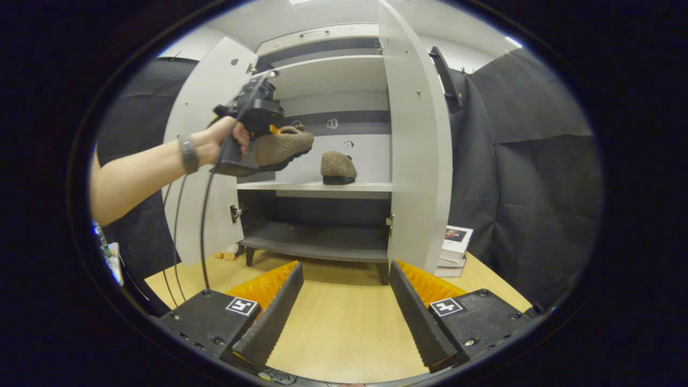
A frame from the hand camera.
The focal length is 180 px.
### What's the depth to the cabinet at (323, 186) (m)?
Roughly 0.403 m.

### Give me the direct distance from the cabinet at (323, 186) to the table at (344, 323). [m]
Estimated: 0.374 m.

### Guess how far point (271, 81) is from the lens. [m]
It's roughly 0.458 m from the lens.

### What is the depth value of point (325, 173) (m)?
It's roughly 0.374 m from the lens.

